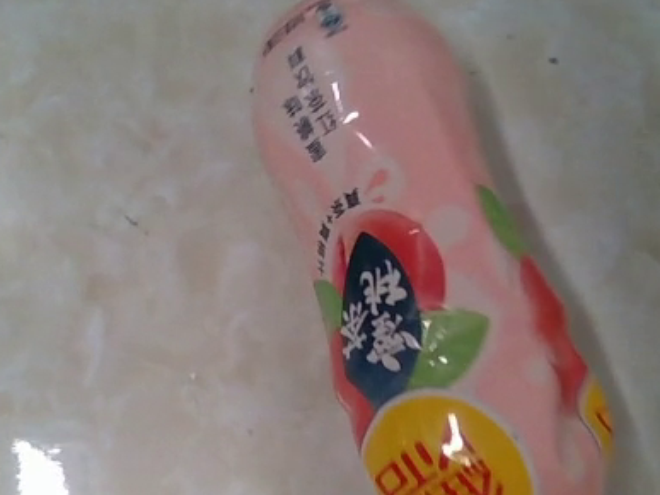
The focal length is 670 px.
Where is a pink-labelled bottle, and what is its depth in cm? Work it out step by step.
Position in the image: (439, 354)
Edges: (337, 392), (557, 296)
Apparent size = sqrt((557 - 337)**2 + (392 - 296)**2) = 240 px
Physical size ~ 6.5 cm
Distance from the camera = focal length * physical size / apparent size = 670 * 6.5 / 240 = 18.1 cm
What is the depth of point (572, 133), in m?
0.256
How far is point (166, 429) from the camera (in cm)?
22.7
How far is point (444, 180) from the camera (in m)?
0.182
